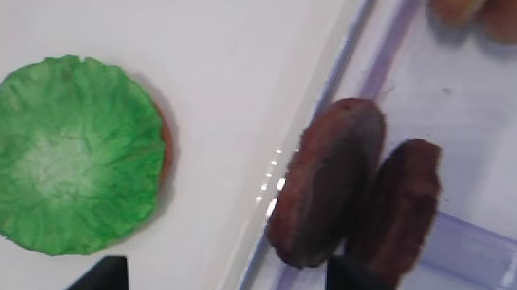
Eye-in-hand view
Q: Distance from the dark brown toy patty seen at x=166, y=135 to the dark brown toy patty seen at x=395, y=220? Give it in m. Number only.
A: 0.150
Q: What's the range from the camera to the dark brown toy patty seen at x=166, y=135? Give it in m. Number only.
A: 0.292
